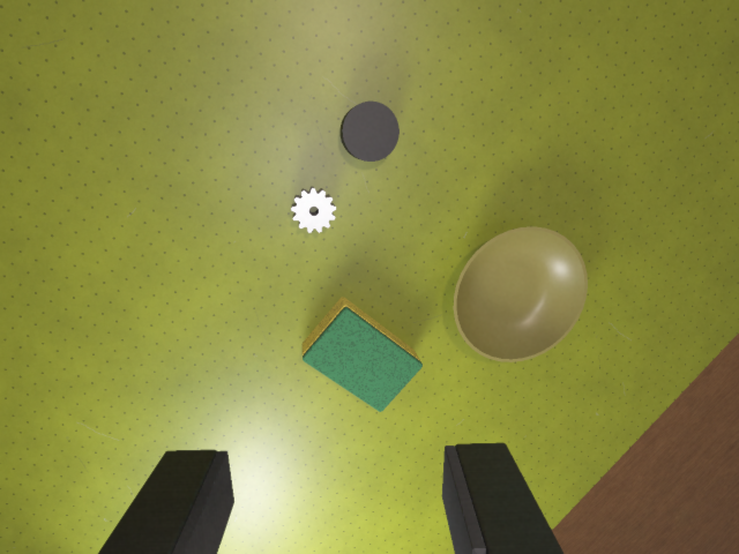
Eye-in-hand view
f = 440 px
| the gear at (313, 217)/the bowl at (520, 294) closer to camera | gear |
| point (634, 526) z-depth (mm) | 1653 |
| distance from camera to the sponge at (360, 354) (mm) | 389 |
| viewer distance to the cap at (370, 132) (mm) | 346 |
| camera depth of point (271, 91) (mm) | 345 |
| far object point (165, 88) vs point (396, 402) | point (396, 402) |
| point (424, 439) camera depth (mm) | 466 |
